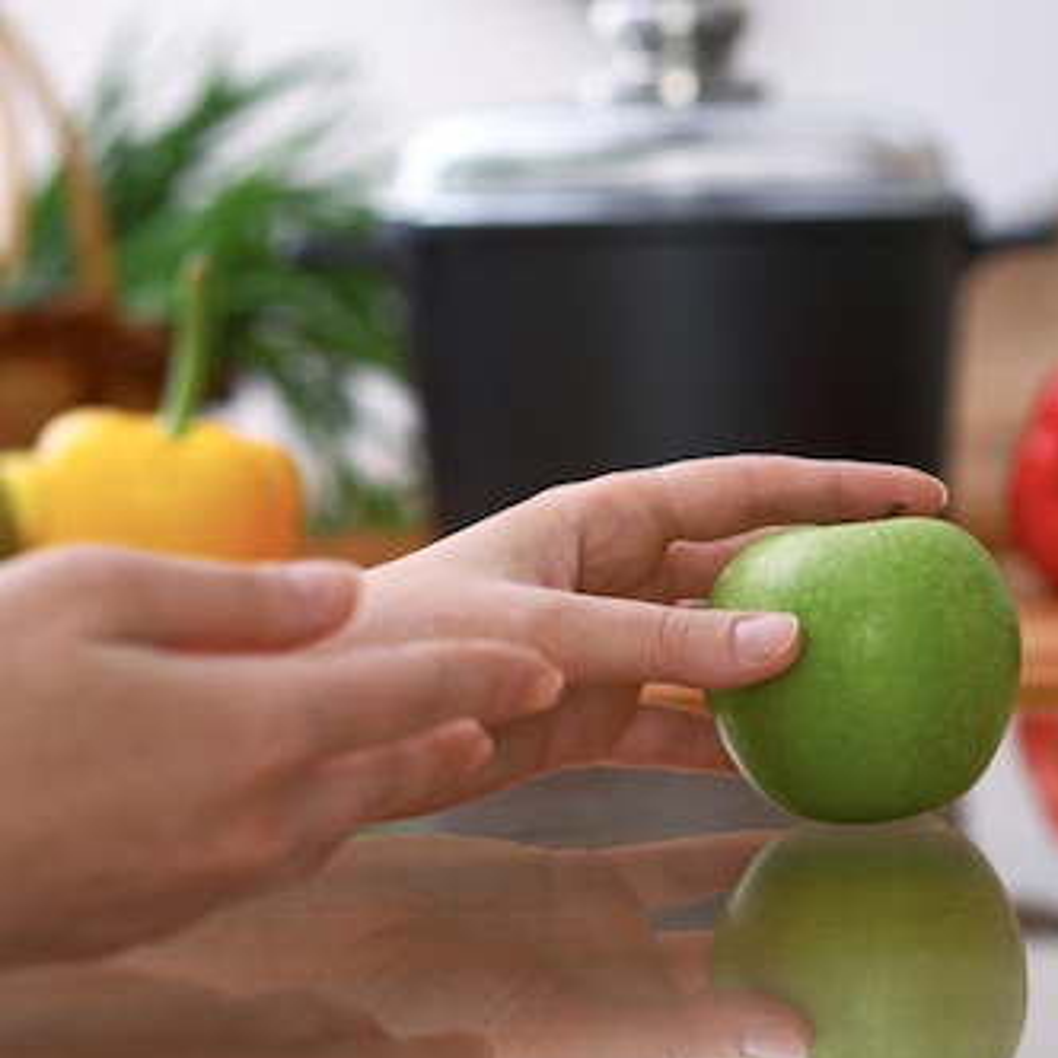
### What distance is the green apple near (874, 667) from the camera at?
roughly 1.15 m

### Let me know the depth of the pot lid near (664, 167).
roughly 1.74 m

### what's the gap in depth from the spot at pixel (55, 913) to the spot at pixel (769, 403)
roughly 0.69 m

### If I'm looking through this camera, how far away is the spot at pixel (578, 224)?
roughly 1.70 m

### how far is it the pot lid near (664, 167) to the green apple near (874, 667)
roughly 0.63 m

### Tell me the distance between the spot at pixel (769, 403) and the spot at pixel (409, 670).
roughly 0.71 m

### Tell me how far into the scene the spot at pixel (409, 670) sits, measured from the camera.
roughly 0.99 m

### For the log: distance between the spot at pixel (55, 913) and the spot at pixel (578, 224)?
roughly 0.74 m

